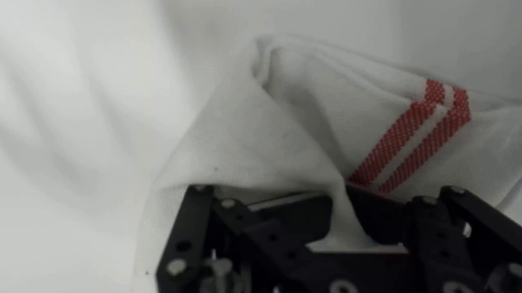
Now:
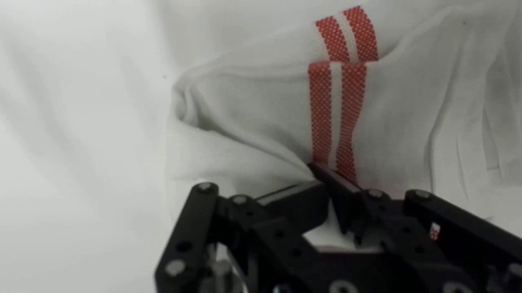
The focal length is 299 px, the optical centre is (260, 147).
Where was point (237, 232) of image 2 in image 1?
on the gripper
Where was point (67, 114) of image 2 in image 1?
[84, 154]
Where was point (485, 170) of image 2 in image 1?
out of view
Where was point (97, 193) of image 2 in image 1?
[118, 236]
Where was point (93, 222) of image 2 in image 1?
[114, 266]
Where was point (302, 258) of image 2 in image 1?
on the gripper
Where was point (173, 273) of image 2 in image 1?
on the gripper
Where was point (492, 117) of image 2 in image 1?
out of view
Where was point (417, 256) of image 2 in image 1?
on the gripper
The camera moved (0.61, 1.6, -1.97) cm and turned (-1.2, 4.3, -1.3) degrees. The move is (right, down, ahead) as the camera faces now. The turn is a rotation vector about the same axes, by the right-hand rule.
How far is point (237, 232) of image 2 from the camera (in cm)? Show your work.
In image 1: it moves with the camera, so can't triangulate
Estimated depth: about 10.9 cm
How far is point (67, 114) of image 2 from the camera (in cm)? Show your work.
In image 1: (84, 154)
Lens distortion: small
Without the rotation = (84, 154) rotated by (1.2, -4.3, 1.3) degrees = (52, 143)
Disparity in y = 143 - 114 = 29 px
Pixels from centre = 143 - 147 = -4 px
Depth = (focal length * move down - pixels from centre * move ahead) / disparity = (299 * 1.6 - (-4) * (-1.97)) / 29 = (478.4 - 7.88) / 29 = 470.52 / 29 = 16.2 cm
